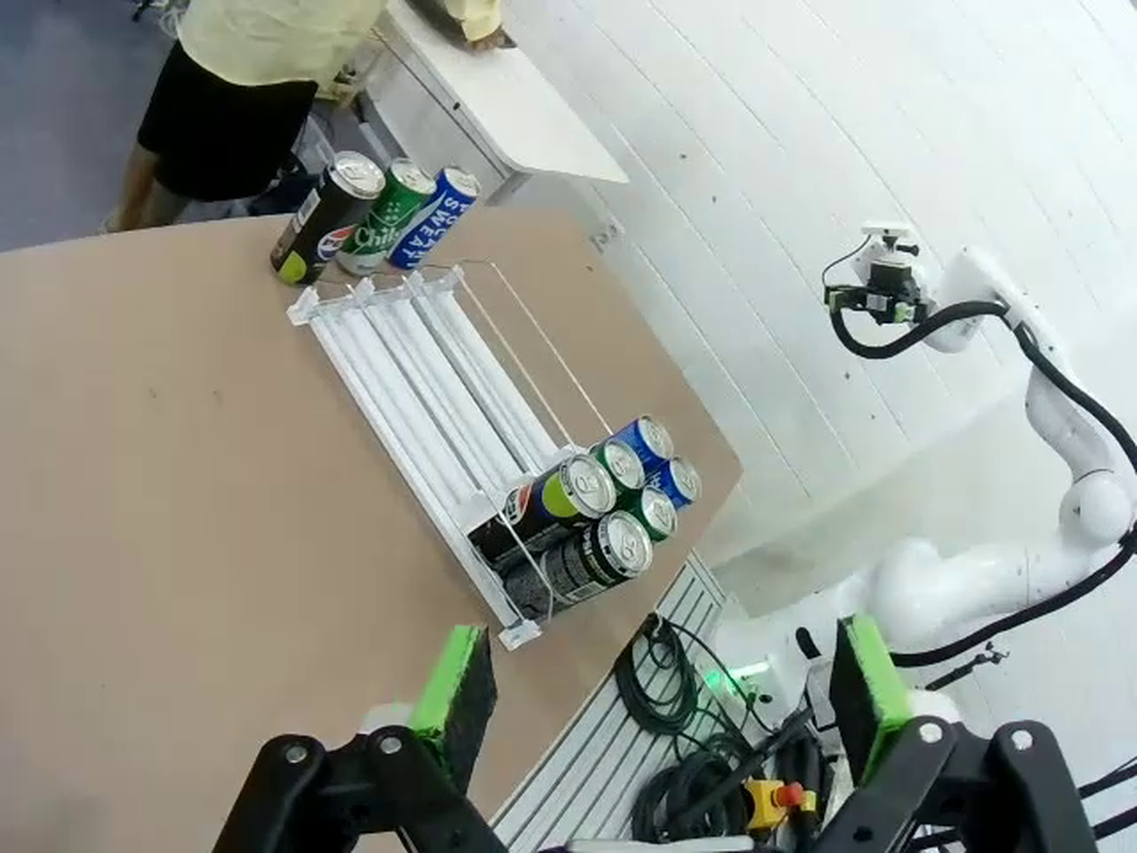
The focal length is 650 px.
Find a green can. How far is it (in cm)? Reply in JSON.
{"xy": [409, 191], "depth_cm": 57.2}
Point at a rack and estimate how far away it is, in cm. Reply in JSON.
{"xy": [464, 430], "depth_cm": 64.9}
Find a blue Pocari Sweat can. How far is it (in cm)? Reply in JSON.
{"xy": [645, 434], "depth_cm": 62.7}
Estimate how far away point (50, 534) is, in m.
0.318
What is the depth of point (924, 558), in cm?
83.5
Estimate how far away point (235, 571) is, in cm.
41.1
